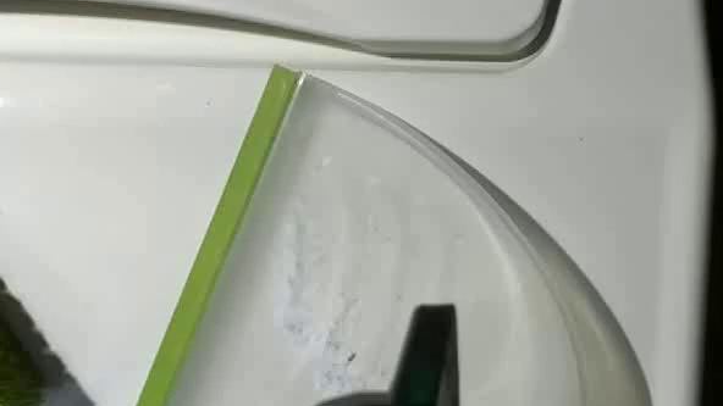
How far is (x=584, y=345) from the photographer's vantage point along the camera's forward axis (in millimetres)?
407

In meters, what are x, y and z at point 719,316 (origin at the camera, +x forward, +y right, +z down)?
(1.293, 0.544, 0.173)

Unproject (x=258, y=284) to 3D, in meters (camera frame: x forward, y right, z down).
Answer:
(0.421, -0.045, 0.037)

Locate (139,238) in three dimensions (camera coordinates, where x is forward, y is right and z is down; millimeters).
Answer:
(422, -95, 16)

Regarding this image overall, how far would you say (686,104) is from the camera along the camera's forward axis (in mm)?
398

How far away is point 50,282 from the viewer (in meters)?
0.427

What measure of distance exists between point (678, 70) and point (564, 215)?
8.7 centimetres

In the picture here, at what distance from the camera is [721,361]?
4.272 ft

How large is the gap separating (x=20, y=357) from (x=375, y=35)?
211mm

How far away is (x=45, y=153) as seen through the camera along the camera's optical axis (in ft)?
1.379

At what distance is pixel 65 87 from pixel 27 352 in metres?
0.119

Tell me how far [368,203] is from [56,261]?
0.451 ft

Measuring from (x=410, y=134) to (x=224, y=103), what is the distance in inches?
3.23

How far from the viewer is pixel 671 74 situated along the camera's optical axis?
1.318 ft

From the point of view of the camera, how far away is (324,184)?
41.2 cm

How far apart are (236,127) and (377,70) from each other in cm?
6.7

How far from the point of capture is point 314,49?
1.358 ft

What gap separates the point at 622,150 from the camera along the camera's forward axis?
1.312ft
